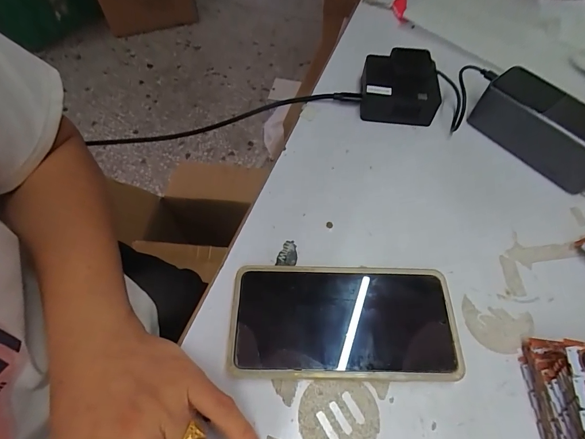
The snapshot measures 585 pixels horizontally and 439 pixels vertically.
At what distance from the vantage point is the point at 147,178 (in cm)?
129.2

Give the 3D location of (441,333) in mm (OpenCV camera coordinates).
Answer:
(110, 84, 247)

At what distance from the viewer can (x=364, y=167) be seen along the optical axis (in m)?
0.349

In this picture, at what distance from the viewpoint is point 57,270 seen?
0.830 ft

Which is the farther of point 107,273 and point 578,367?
point 107,273

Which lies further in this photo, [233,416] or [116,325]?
[116,325]

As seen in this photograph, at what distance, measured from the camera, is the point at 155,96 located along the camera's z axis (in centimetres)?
151.8

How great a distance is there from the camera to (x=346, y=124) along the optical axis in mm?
355

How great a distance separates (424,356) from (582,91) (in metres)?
0.383

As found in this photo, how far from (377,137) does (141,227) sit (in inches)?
24.87

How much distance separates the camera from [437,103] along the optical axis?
1.144ft

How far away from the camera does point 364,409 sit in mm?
233

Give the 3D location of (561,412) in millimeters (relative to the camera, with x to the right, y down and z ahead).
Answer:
(172, 123, 214)

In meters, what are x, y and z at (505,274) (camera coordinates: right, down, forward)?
(0.181, 0.047, 0.285)

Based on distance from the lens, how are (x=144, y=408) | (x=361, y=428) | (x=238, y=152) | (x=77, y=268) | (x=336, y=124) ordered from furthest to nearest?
(x=238, y=152) → (x=336, y=124) → (x=77, y=268) → (x=361, y=428) → (x=144, y=408)

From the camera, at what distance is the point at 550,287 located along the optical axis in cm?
28.2

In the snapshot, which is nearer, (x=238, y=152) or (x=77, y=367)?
(x=77, y=367)

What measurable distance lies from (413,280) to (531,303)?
102 millimetres

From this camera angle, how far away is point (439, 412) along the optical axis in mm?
234

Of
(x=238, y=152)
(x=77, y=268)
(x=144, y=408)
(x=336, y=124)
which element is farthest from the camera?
(x=238, y=152)

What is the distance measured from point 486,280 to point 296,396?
0.597 feet

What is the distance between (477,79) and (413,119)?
3.47 inches

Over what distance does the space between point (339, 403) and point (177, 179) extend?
1.193 m
